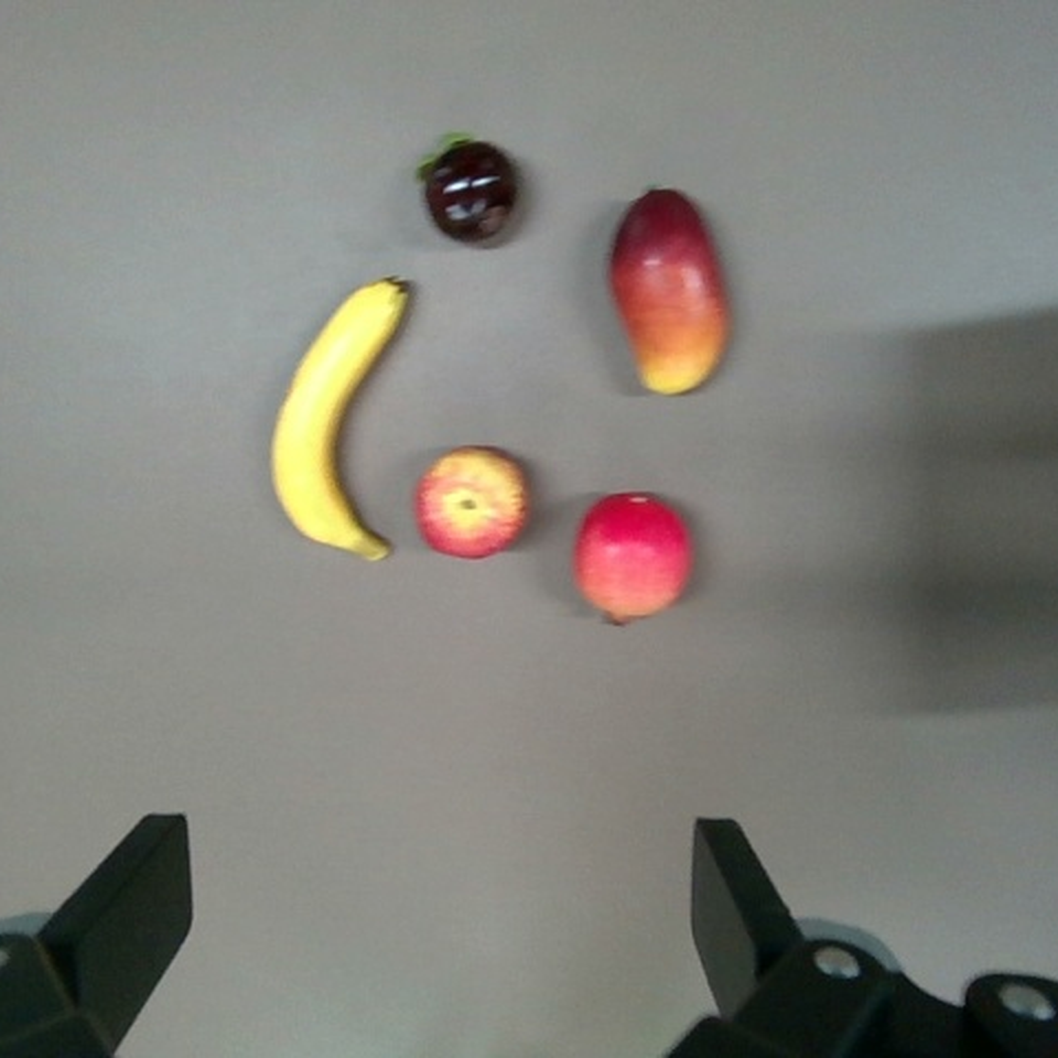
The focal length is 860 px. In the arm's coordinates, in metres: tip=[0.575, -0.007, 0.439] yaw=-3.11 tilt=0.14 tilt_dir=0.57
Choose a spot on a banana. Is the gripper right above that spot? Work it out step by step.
Banana: pixel (327, 419)
Spot straight below the gripper: (553, 526)
Offset right in the image ~ -0.148 m
Offset up in the image ~ 0.078 m
Image right, in the arm's axes = (cos(yaw), sin(yaw)) = (cos(-3.11), sin(-3.11)) = (-1.000, -0.032)
Image up, in the arm's axes = (-sin(yaw), cos(yaw)) = (0.032, -1.000)
Move = offset right * image right + offset up * image up = -0.148 * (-1.000, -0.032) + 0.078 * (0.032, -1.000) = (0.150, -0.073) m
Target = tip + move = (0.575, -0.007) + (0.150, -0.073) = (0.725, -0.080) m
Distance to move = sqrt(0.150**2 + (-0.073)**2) = 0.167 m
Lined up (within 0.02 m)? 0.167 >= 0.02, so no
